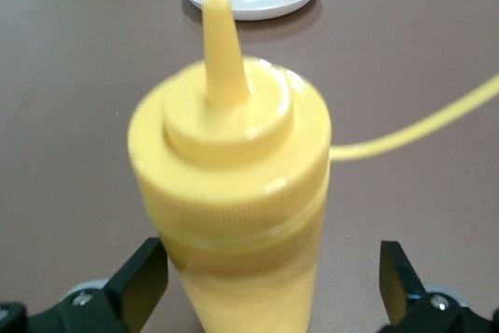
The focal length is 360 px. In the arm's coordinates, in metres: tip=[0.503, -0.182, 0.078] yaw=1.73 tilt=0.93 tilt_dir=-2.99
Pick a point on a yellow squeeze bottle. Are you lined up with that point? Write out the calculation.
Yellow squeeze bottle: at (233, 172)
Going straight down, the gripper lands at: (277, 248)
Error right in the image ≈ -0.006 m
Error up in the image ≈ -0.020 m, after correcting for the viewing angle (in raw pixels, the point is above the landing spot)
Image right, in the arm's axes = (cos(yaw), sin(yaw)) = (cos(1.73), sin(1.73)) = (-0.159, 0.987)
Image up, in the arm's axes = (-sin(yaw), cos(yaw)) = (-0.987, -0.159)
Move = error right · image right + error up · image up = -0.006 · (-0.159, 0.987) + (-0.020) · (-0.987, -0.159) = (0.021, -0.003) m
Goal = tip + move = (0.503, -0.182) + (0.021, -0.003) = (0.524, -0.185) m
Length of the move = √(0.021² + (-0.003)²) = 0.021 m
Lined up (within 0.02 m)? 0.021 ≥ 0.02, so no
